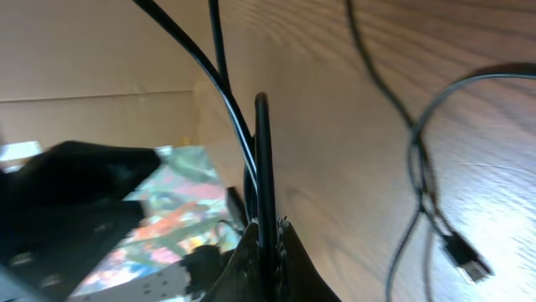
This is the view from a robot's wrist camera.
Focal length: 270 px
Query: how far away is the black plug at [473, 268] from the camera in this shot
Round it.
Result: 0.20 meters.
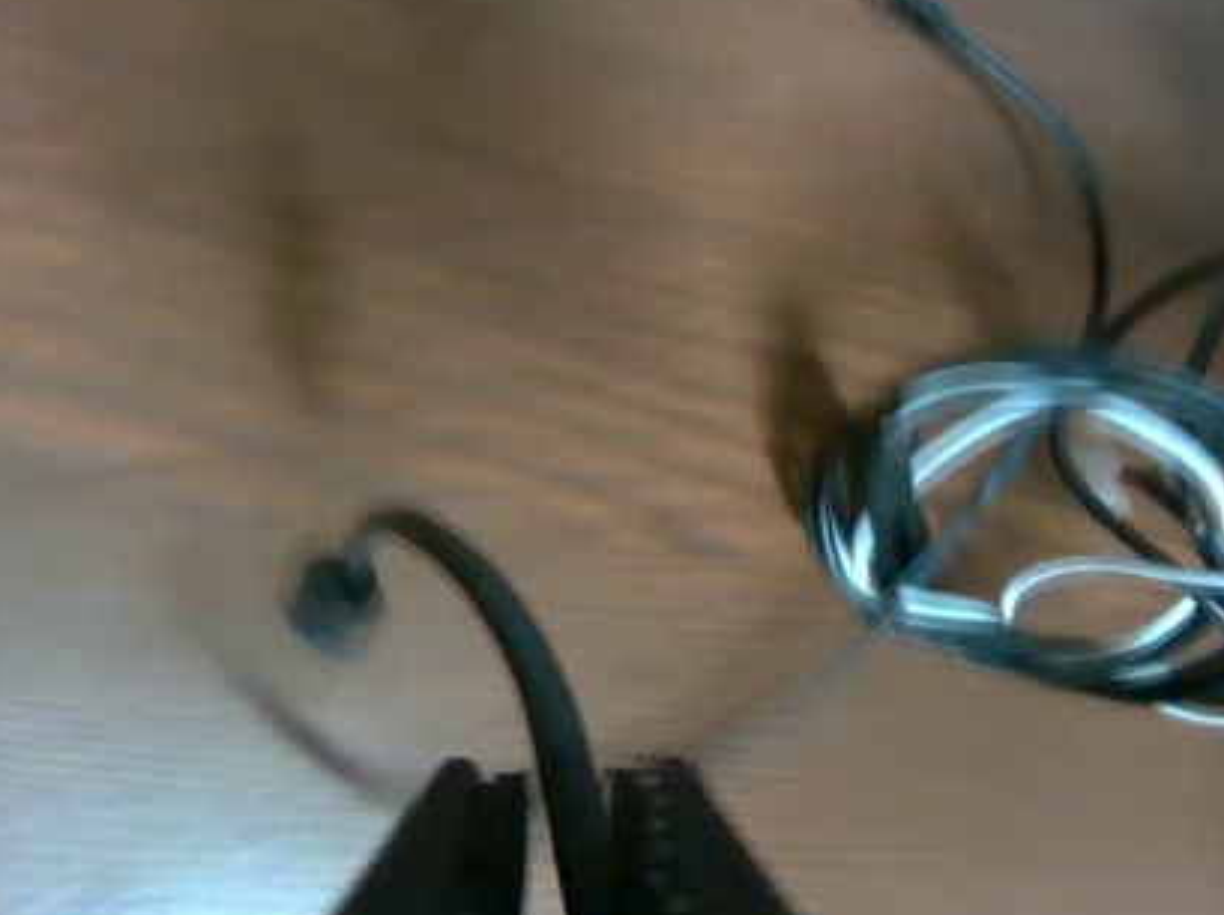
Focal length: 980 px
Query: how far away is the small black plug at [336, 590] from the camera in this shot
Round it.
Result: 0.25 meters.
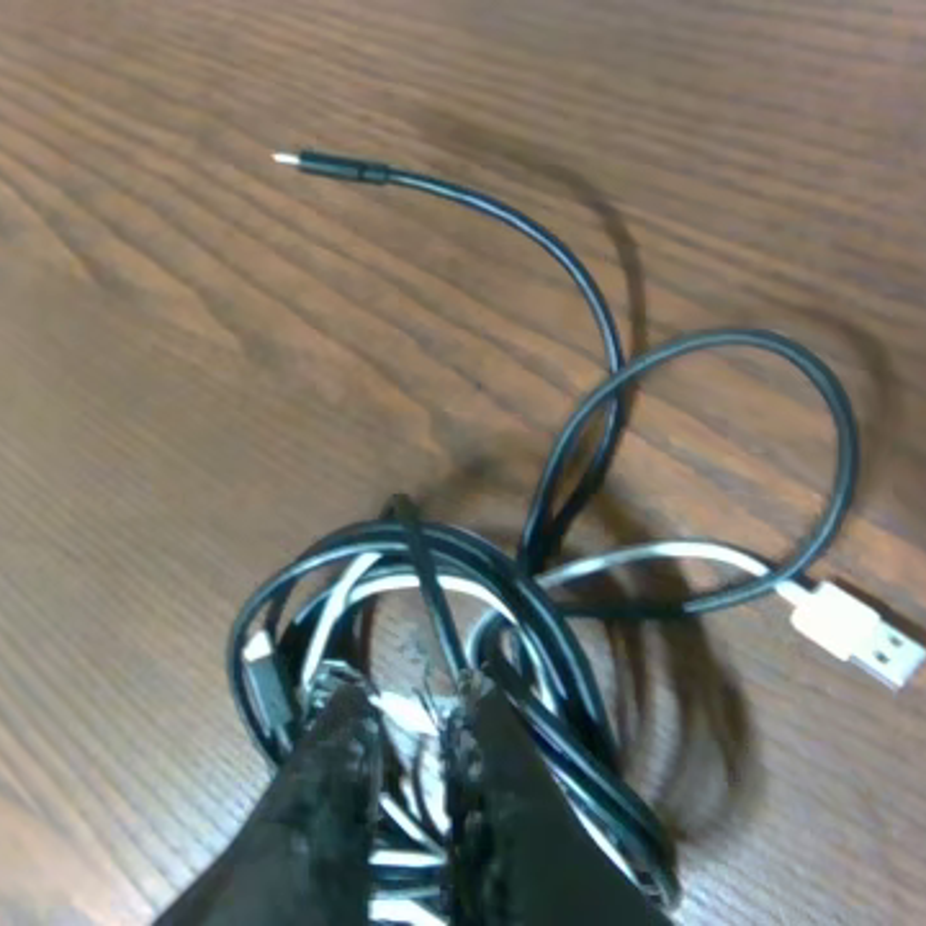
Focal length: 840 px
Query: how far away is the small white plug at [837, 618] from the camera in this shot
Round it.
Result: 0.20 meters.
